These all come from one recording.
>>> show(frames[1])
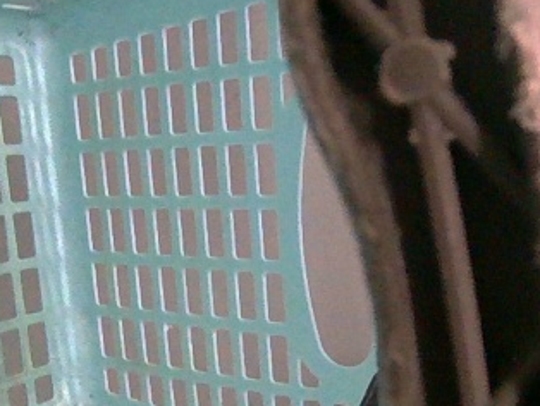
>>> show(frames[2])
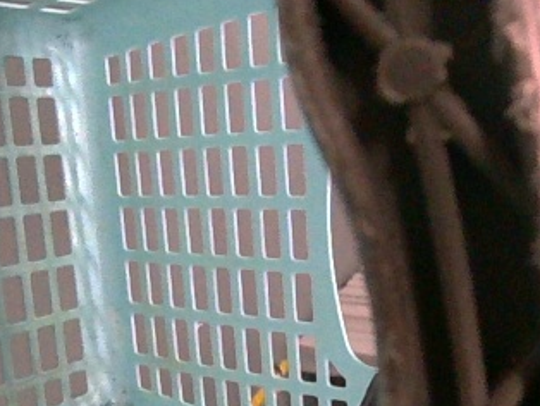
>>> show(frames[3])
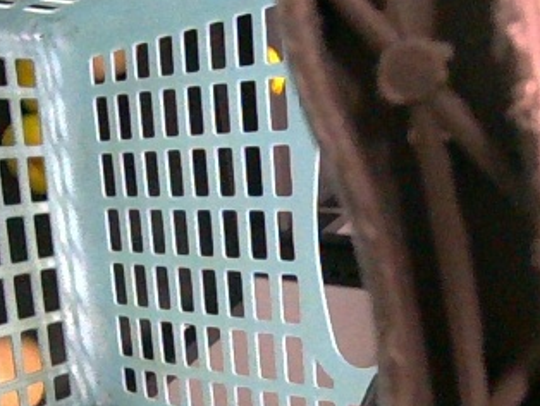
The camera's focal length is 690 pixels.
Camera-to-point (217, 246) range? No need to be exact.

Approximately 29 cm.

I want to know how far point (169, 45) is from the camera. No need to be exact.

Approximately 34 cm.

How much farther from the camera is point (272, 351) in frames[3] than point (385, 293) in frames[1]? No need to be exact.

23 cm.

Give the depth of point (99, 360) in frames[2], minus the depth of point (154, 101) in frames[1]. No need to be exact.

5 cm.

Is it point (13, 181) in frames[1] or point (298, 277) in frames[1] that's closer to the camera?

Point (298, 277) in frames[1].

